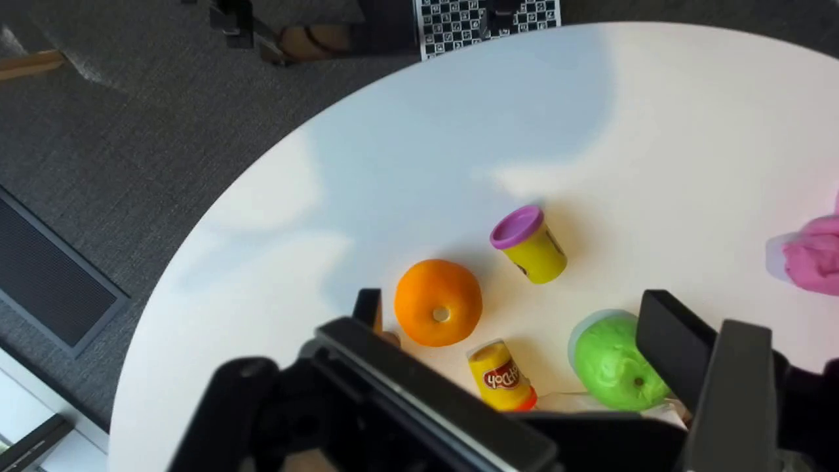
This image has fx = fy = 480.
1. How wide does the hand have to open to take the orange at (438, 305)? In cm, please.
7.4 cm
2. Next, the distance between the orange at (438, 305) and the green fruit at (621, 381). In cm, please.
16.1 cm
